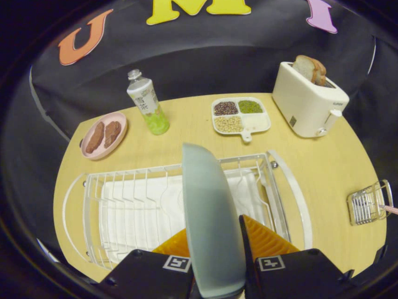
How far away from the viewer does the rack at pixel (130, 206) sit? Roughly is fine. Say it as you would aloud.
Two hundred ninety-six millimetres.
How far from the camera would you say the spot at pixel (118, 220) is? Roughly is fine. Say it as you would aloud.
Two hundred seventy-five millimetres.
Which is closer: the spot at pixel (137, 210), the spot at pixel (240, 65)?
The spot at pixel (137, 210).
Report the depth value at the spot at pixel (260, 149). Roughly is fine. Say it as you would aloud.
Three hundred forty-nine millimetres.
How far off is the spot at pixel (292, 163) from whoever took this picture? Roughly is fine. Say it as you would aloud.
Three hundred eight millimetres.
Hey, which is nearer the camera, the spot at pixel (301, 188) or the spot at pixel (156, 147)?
The spot at pixel (301, 188).
